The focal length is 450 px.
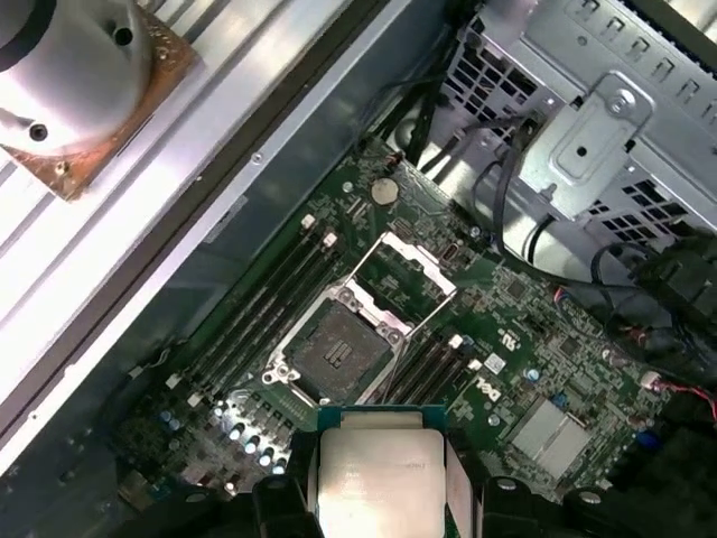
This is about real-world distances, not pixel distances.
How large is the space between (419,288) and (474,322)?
0.048m

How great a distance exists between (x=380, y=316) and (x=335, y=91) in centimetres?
17.2

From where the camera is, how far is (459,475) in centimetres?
12.7

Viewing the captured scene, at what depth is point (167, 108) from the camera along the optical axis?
13.96 inches

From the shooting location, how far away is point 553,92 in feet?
0.848

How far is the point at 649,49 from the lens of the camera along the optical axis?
0.258 m

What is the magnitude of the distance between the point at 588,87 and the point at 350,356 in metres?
0.230

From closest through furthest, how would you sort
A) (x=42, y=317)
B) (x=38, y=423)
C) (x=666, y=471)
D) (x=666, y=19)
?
(x=38, y=423) → (x=666, y=19) → (x=666, y=471) → (x=42, y=317)

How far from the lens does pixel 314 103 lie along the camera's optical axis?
0.606 ft

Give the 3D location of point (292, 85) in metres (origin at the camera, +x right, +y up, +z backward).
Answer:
(-0.026, 0.078, -0.183)

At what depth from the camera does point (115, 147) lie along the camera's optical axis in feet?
1.139

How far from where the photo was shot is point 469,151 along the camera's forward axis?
35.1 centimetres

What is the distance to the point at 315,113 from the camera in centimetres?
19.0

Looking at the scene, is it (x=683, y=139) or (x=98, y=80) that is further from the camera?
(x=98, y=80)

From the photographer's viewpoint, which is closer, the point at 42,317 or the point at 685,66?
the point at 685,66

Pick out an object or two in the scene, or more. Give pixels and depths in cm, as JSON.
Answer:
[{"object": "motherboard", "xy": [510, 300], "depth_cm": 33.3}, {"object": "cpu cover", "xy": [424, 260], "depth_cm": 28.4}, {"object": "dark square socket", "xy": [336, 350], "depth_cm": 32.6}]

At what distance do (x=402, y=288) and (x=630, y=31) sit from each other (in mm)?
211

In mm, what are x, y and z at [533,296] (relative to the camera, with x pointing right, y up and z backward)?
(133, -17, -333)
